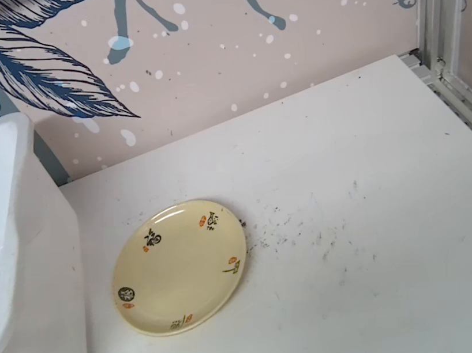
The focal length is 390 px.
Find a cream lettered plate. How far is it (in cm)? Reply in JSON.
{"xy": [182, 258], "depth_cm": 43.1}
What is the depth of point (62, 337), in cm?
33.9
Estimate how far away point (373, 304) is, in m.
0.335
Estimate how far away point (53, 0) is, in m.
0.461
